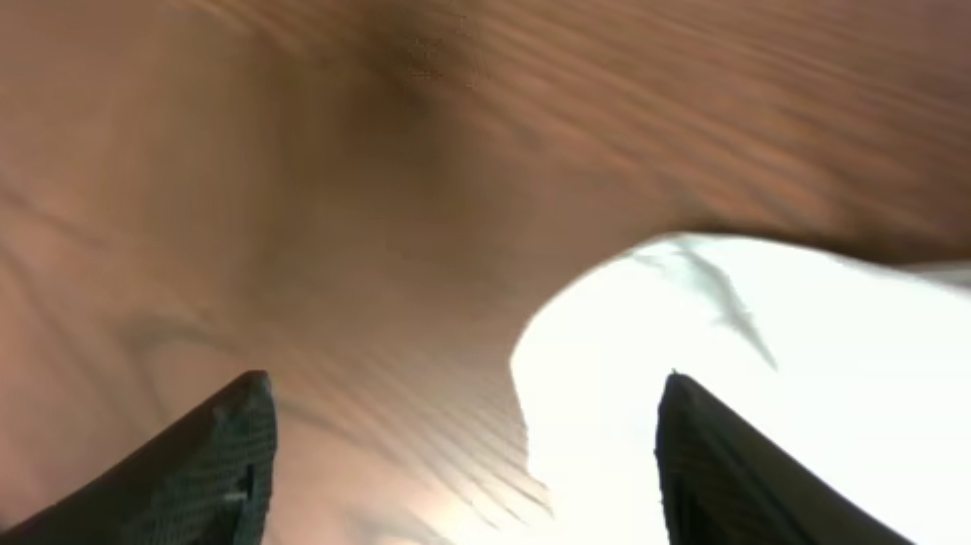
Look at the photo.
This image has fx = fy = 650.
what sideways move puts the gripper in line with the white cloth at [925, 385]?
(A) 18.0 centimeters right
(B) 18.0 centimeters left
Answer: (A) 18.0 centimeters right
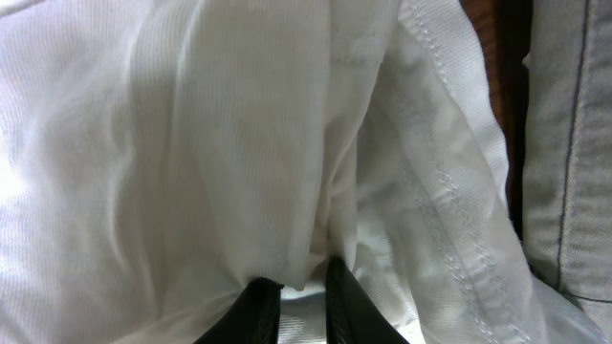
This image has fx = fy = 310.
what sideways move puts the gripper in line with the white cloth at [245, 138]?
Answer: 1.4 centimeters left.
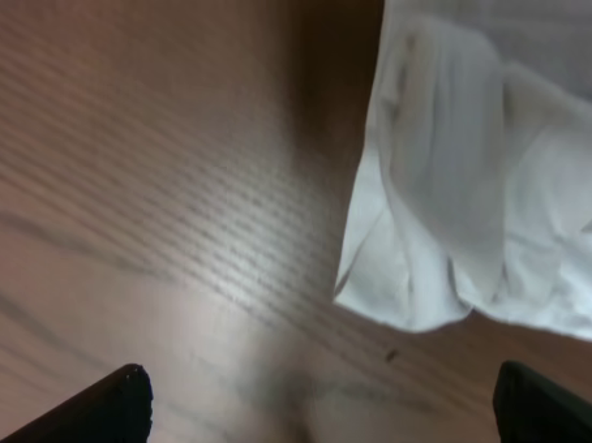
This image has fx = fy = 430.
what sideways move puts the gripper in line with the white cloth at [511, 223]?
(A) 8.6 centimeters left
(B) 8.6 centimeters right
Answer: (B) 8.6 centimeters right
